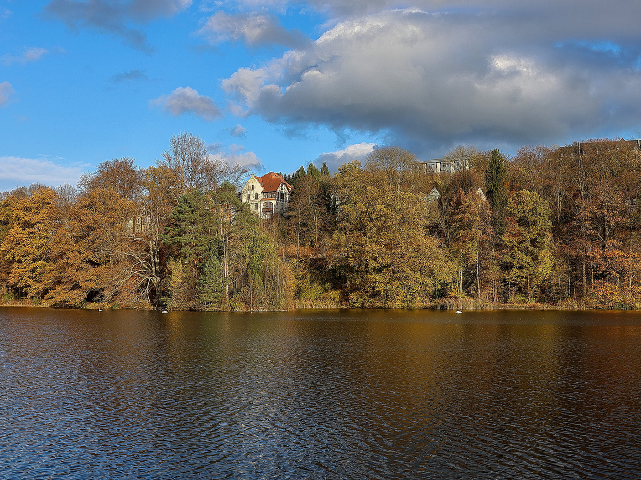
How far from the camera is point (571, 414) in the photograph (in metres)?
17.3

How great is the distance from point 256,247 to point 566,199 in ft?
150

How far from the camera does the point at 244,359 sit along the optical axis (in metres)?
29.0

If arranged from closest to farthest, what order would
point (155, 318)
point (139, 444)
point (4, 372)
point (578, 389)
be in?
point (139, 444) → point (578, 389) → point (4, 372) → point (155, 318)

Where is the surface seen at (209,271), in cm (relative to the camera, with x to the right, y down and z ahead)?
(-1276, 373, 6234)

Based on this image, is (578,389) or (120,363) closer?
(578,389)

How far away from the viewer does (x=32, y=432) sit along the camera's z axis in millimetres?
17010

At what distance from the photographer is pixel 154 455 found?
1477 cm

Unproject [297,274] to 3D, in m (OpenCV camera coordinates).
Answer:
(-3.08, 4.86, 72.82)

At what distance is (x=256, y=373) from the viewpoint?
25187 mm

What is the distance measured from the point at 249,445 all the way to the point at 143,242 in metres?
59.3

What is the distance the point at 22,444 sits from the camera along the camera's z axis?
1586 cm

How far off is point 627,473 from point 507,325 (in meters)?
34.2

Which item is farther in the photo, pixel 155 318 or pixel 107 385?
pixel 155 318

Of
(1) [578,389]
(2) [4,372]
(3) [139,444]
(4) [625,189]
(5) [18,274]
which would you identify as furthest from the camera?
(5) [18,274]

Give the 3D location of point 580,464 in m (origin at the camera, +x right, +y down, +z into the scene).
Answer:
(6.85, 5.91, 13.01)

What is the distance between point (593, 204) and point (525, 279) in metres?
13.0

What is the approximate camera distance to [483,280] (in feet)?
231

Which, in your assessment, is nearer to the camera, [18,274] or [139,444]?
[139,444]

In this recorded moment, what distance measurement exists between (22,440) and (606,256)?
6490 cm

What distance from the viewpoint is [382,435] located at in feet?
52.1

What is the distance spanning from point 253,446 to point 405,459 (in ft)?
14.6

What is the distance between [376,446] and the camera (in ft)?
49.0
